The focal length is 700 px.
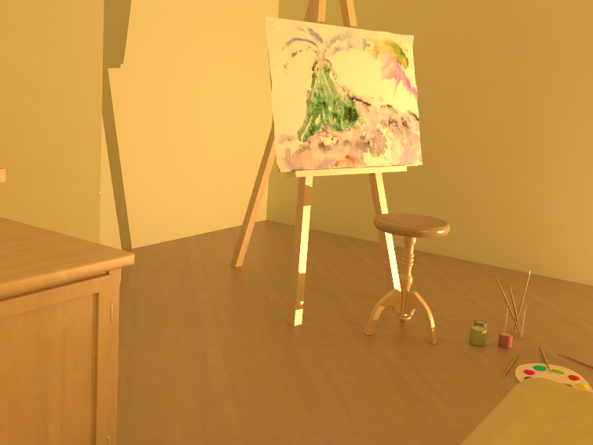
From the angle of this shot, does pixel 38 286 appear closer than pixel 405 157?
Yes

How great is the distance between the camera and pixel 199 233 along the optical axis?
16.8ft

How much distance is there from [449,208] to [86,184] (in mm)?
3098

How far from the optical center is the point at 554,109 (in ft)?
14.6

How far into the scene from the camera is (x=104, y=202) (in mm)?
4307

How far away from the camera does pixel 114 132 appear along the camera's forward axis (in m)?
4.28

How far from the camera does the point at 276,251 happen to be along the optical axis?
187 inches

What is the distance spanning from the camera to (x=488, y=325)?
3.56 meters

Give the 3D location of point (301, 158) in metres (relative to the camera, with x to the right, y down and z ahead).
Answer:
(0.03, -0.30, 3.30)

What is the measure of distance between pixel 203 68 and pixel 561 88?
7.79 feet

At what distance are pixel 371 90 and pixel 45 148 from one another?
1909 mm

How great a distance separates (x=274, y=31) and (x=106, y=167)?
1.61 metres

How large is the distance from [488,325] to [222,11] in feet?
9.39

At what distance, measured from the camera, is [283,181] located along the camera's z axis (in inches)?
223

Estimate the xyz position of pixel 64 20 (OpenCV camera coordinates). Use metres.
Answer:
(-0.75, -0.65, 2.21)

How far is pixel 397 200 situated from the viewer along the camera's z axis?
5.13m

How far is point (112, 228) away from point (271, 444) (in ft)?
8.19

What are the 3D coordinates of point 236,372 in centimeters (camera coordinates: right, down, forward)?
(-24, 59, 278)

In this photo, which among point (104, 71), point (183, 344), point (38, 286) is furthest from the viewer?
point (104, 71)

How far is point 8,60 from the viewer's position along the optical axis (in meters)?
2.07

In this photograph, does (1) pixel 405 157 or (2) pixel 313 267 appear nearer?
(1) pixel 405 157

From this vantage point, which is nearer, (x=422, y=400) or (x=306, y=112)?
(x=422, y=400)

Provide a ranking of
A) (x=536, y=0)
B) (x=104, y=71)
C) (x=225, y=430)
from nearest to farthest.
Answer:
(x=225, y=430) → (x=104, y=71) → (x=536, y=0)
